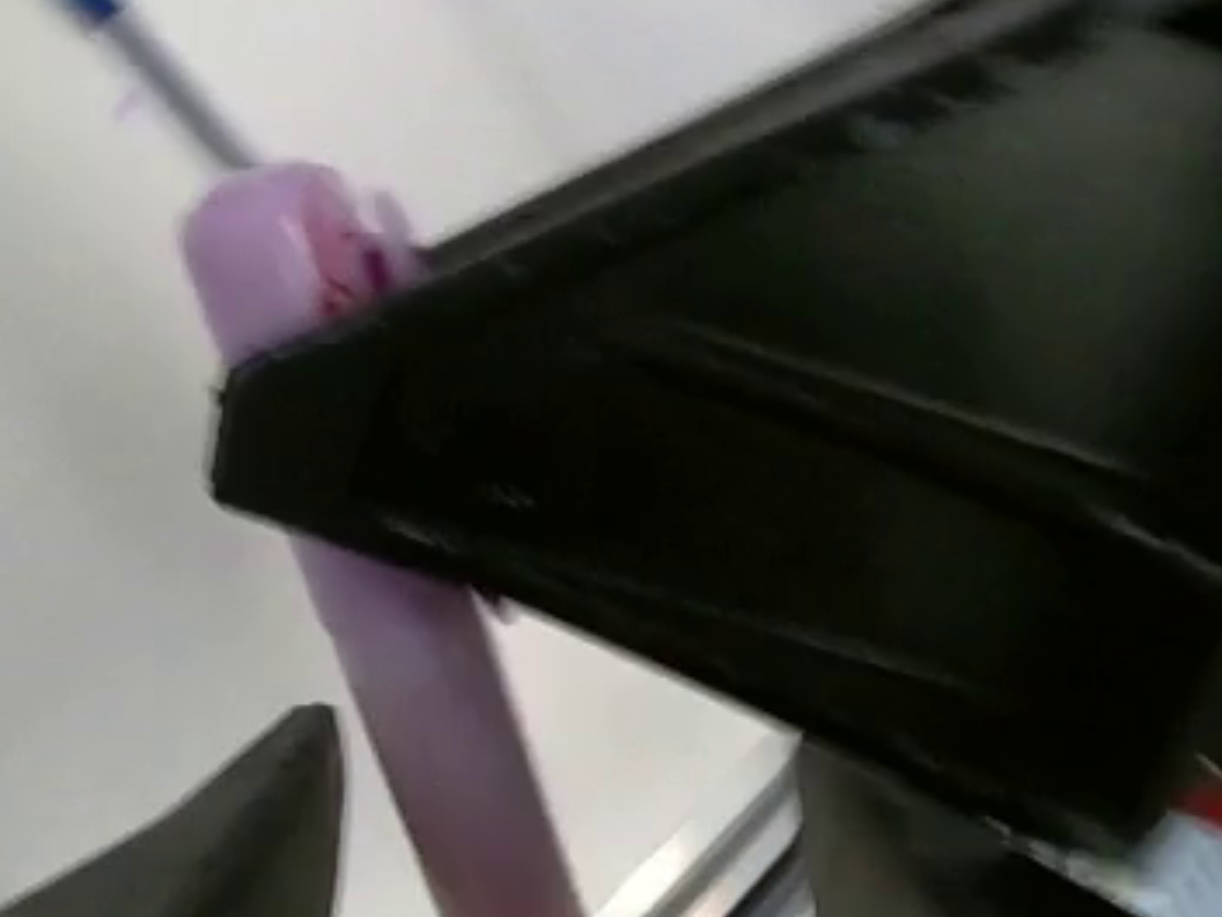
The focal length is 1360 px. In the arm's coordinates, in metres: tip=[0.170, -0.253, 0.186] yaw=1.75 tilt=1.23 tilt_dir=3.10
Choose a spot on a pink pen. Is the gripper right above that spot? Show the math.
Pink pen: pixel (275, 244)
Spot straight below the gripper: (585, 754)
Error right in the image ≈ -0.049 m
Error up in the image ≈ 0.031 m
Image right, in the arm's axes = (cos(yaw), sin(yaw)) = (cos(1.75), sin(1.75)) = (-0.178, 0.984)
Image up, in the arm's axes = (-sin(yaw), cos(yaw)) = (-0.984, -0.178)
Move = error right × image right + error up × image up = -0.049 × (-0.178, 0.984) + 0.031 × (-0.984, -0.178) = (-0.022, -0.054) m
New position = tip + move = (0.170, -0.253) + (-0.022, -0.054) = (0.148, -0.307) m
Length of the move = √((-0.022)² + (-0.054)²) = 0.058 m
Lined up (within 0.02 m)? 0.058 ≥ 0.02, so no
